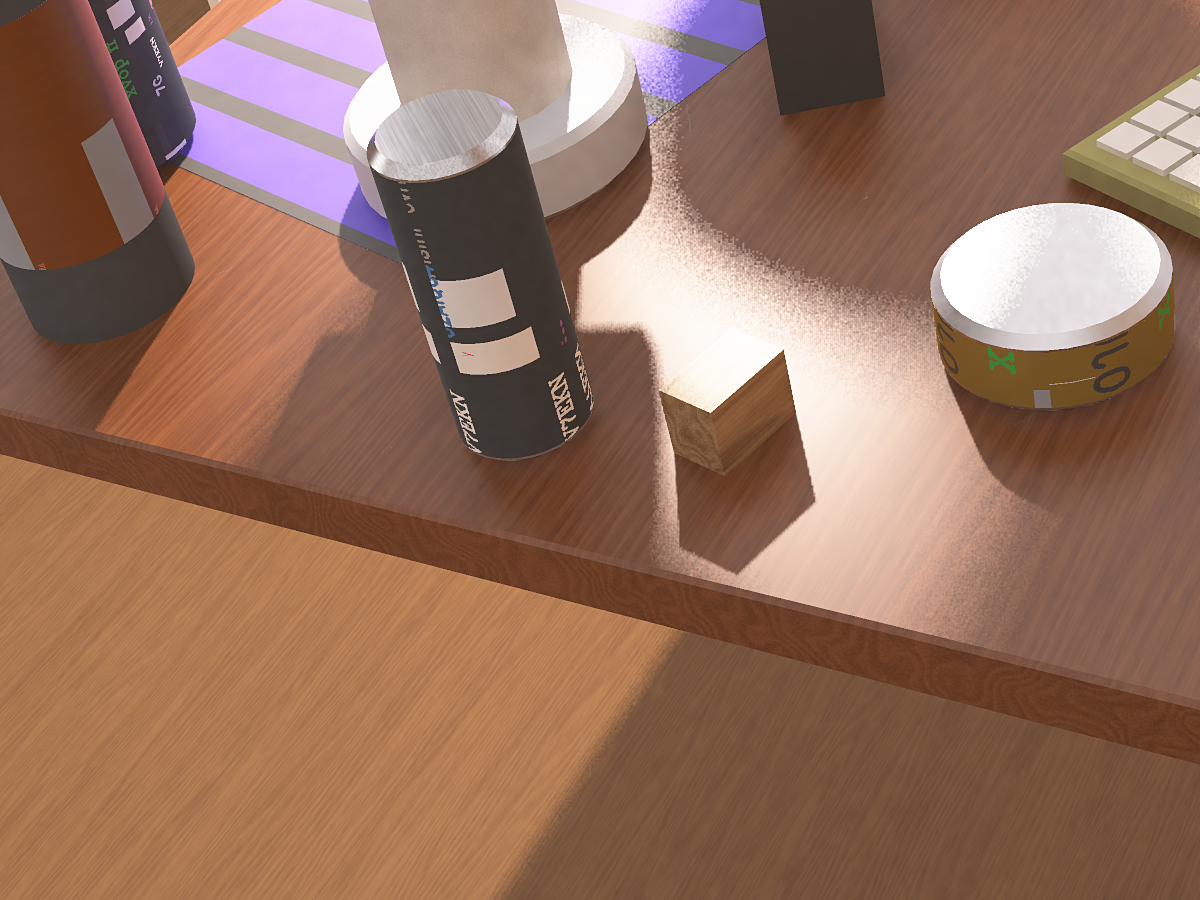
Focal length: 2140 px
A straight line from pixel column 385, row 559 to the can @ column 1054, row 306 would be 116.7 cm long.
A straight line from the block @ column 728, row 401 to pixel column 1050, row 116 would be 23.6 cm long.
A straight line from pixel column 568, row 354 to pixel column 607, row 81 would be 19.0 cm long.
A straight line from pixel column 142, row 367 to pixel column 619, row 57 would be 24.6 cm long.
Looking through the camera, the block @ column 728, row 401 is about 75.5 cm away.
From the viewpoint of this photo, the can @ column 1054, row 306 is 74.7 cm away.
